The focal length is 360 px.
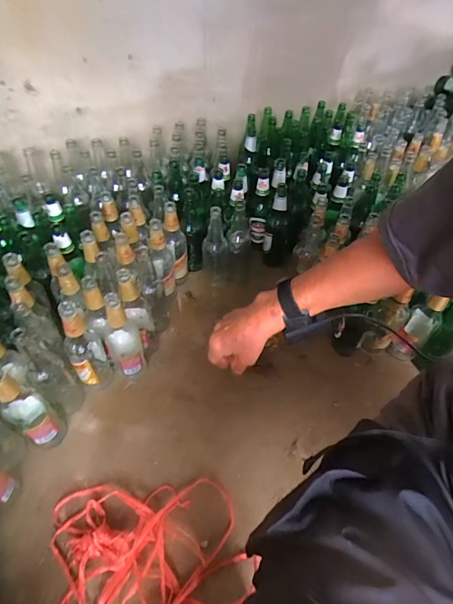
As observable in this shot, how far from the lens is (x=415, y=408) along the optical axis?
375 millimetres

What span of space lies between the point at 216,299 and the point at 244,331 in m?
0.540

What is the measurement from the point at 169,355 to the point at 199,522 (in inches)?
14.53

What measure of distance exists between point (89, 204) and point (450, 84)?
63.15 inches

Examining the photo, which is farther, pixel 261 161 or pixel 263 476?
pixel 261 161

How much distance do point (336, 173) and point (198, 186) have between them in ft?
1.733

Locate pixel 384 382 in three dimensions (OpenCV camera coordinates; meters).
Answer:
(0.381, 0.194, 0.873)

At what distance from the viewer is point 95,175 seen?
37.40 inches

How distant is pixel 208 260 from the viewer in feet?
3.460

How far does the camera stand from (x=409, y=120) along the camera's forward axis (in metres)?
1.389

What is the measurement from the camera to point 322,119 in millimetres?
1238

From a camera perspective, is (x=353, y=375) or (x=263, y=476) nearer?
(x=263, y=476)

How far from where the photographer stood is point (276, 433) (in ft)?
2.614

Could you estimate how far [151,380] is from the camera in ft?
2.795

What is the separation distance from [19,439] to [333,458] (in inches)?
24.76

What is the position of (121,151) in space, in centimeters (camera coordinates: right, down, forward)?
(-31.5, -45.1, 108.2)

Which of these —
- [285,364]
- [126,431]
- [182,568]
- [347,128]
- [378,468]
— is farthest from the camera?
[347,128]

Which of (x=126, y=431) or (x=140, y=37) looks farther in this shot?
(x=140, y=37)

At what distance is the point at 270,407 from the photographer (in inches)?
32.78

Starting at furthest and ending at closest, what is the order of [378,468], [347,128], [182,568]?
[347,128], [182,568], [378,468]

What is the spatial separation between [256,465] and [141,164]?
826 mm

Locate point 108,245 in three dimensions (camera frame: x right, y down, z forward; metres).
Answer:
(-0.299, -0.145, 0.918)

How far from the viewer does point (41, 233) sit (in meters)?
0.897
